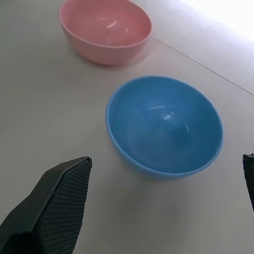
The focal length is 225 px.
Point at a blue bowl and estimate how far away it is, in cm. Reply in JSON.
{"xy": [164, 125], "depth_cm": 29.0}
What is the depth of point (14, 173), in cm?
22.9
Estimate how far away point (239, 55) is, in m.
0.45
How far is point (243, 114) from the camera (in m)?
0.36
